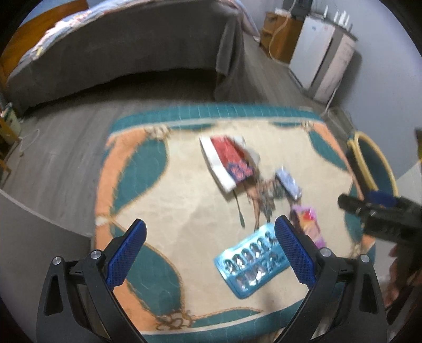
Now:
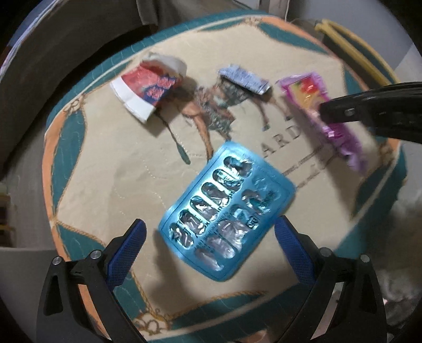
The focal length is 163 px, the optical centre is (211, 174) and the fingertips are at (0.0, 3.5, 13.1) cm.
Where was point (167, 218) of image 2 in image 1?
[223, 255]
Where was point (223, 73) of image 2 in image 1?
[278, 174]
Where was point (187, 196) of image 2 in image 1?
[240, 247]
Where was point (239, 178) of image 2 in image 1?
[270, 245]
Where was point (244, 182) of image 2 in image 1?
[272, 248]
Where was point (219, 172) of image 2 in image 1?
[261, 239]
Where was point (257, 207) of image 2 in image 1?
[274, 262]
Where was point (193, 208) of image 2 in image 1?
[242, 254]
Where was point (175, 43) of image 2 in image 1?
[251, 127]
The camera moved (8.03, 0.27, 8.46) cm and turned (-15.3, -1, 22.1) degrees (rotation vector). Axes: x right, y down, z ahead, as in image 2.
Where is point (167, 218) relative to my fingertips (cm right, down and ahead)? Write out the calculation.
Match in image 1: (223, 255)
Lens distortion: too large to triangulate
Depth ≈ 11.9 cm
Right of the camera ≈ -3.4 cm
Down from the camera ≈ 3.4 cm
Offset = (right, down, depth) − fingertips = (-3.4, 3.4, 11.9) − (0.0, 3.5, 13.1) = (-3.4, -0.1, -1.2) cm
Would closing now pinch that exact spot? maybe
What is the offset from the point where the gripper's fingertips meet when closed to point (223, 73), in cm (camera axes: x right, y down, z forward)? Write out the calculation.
Match in image 1: (278, 174)
Lens distortion: too large to triangulate
Depth ≈ 14.7 cm
Right of the camera ≈ 1.2 cm
Down from the camera ≈ -10.6 cm
Offset = (right, down, depth) − fingertips = (1.2, -10.6, 14.7) − (0.0, 3.5, 13.1) = (1.2, -14.1, 1.6) cm
Would closing now pinch that exact spot? no
